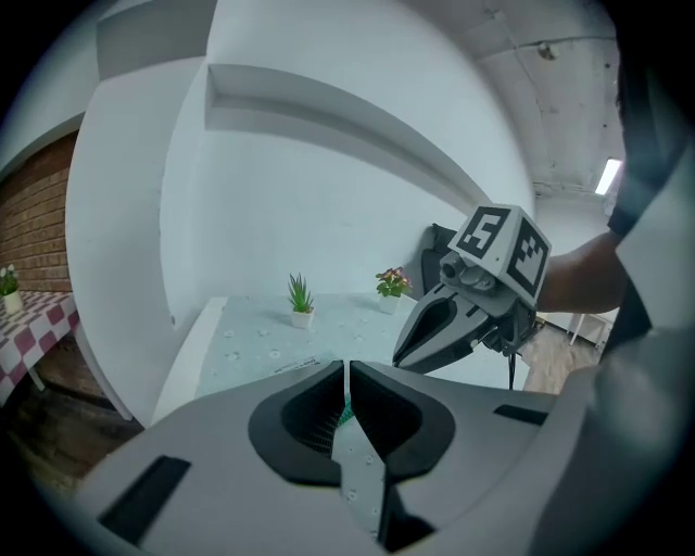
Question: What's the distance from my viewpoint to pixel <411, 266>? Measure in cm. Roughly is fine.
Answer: Approx. 91 cm.

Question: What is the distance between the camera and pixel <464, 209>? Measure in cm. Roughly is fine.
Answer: Approx. 104 cm.

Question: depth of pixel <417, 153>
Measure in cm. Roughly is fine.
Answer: Approx. 67 cm.

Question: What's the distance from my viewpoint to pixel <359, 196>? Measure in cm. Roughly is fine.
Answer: Approx. 65 cm.

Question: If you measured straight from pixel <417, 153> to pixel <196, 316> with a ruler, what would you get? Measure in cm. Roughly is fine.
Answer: Approx. 121 cm.

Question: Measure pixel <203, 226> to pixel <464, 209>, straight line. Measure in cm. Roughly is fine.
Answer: Approx. 154 cm.

